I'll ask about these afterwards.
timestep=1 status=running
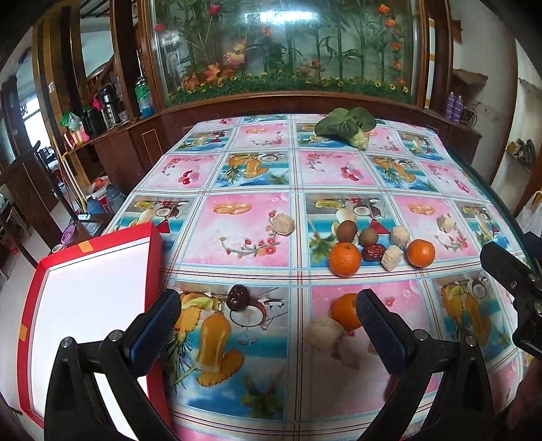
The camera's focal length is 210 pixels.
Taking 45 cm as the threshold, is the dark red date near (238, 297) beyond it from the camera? Nope.
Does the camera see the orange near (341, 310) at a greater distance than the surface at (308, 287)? Nope.
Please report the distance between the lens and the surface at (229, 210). 28.5 cm.
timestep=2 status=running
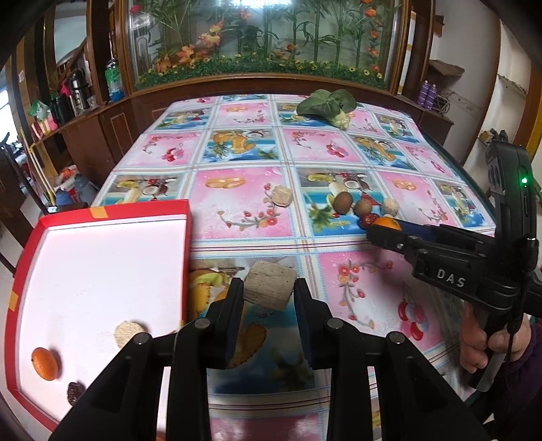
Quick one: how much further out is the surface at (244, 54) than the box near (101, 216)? 74.1 cm.
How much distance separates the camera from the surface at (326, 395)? 12.0 cm.
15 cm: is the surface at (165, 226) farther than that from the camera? Yep.
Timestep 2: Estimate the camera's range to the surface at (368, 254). 20.8 cm.
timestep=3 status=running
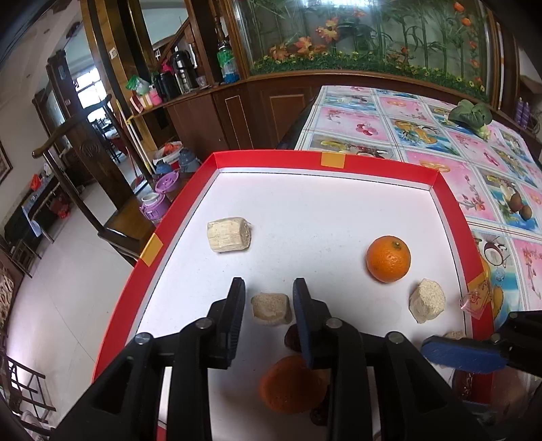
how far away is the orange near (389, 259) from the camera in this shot 11.5 cm.
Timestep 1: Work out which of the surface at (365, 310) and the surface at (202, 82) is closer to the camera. The surface at (365, 310).
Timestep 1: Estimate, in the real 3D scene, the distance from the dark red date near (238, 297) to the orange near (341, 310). 9.1 cm.
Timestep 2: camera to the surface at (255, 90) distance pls 104.4 cm.
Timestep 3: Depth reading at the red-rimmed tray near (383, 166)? 18.7 cm.
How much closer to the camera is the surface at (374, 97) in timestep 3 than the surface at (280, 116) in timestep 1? 11.1 cm.
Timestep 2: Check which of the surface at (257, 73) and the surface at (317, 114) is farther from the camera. The surface at (257, 73).
